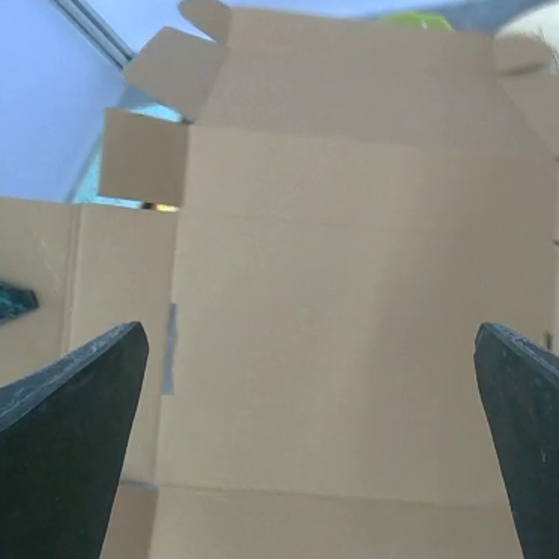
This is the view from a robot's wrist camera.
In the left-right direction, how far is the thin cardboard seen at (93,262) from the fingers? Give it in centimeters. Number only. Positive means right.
-13.6
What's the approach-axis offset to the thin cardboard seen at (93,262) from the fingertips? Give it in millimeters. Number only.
153
